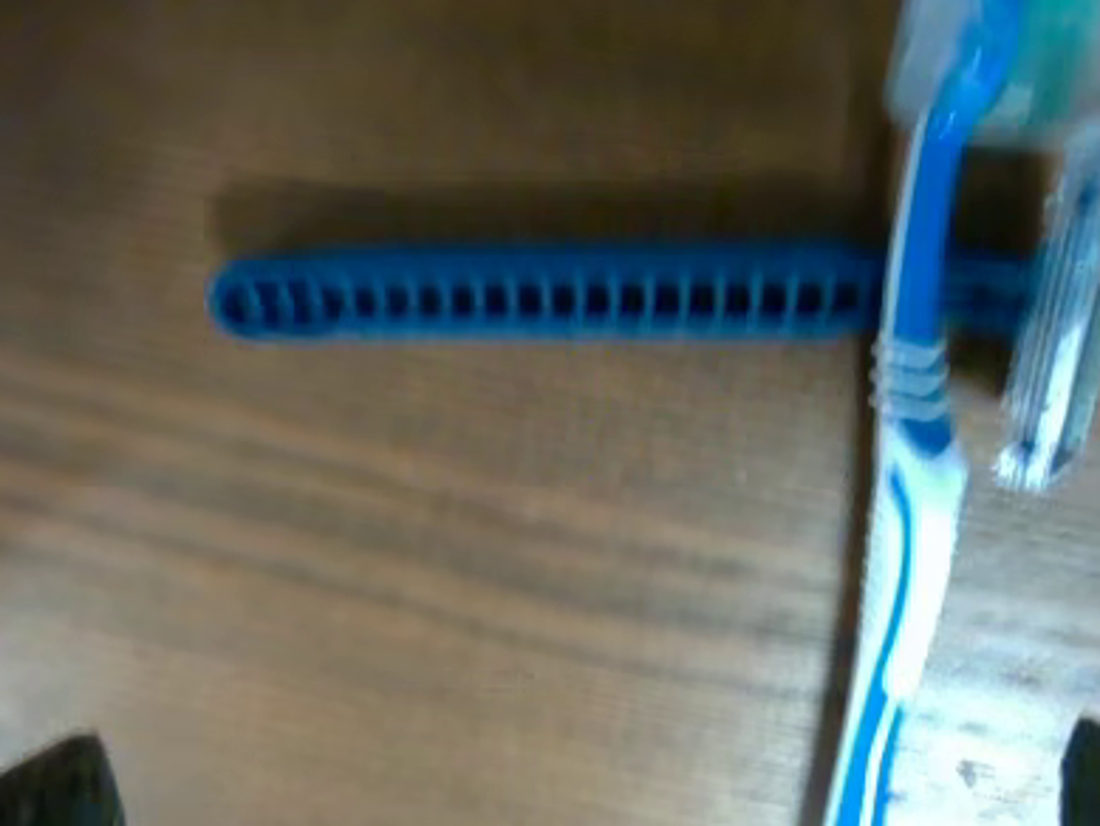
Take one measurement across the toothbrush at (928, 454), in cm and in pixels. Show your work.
Actual size ≈ 1.2 cm
Edge pixels: (876, 447), (963, 459)
Size in the image = √((963 − 876)² + (459 − 447)²) = 88 px
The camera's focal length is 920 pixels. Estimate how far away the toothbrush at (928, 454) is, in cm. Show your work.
Distance = focal length × actual size ÷ size in the image = 920 × 1.2 ÷ 88 = 12.5 cm
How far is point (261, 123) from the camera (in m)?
0.127
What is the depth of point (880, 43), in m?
0.113
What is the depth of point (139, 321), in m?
0.139
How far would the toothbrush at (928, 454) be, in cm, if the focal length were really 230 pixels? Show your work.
Distance = focal length × actual size ÷ size in the image = 230 × 1.2 ÷ 88 = 3.1 cm
